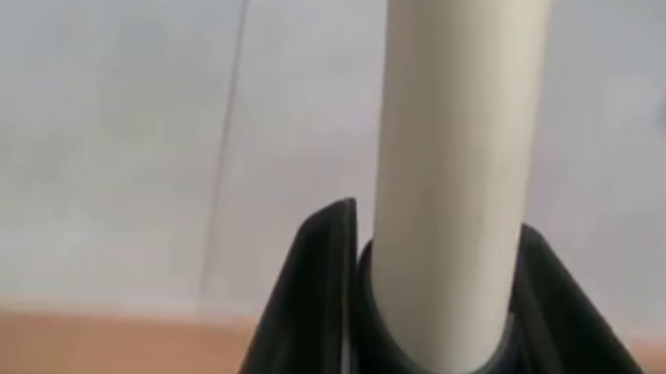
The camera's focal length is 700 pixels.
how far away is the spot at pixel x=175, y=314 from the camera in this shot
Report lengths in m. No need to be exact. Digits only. 0.74
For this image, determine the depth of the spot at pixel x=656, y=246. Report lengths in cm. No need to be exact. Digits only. 81
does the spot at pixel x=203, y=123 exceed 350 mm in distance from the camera Yes
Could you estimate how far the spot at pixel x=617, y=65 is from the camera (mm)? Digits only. 669
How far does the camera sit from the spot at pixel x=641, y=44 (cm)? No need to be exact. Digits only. 66
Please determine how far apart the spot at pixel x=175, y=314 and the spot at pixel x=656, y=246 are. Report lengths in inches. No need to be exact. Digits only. 22
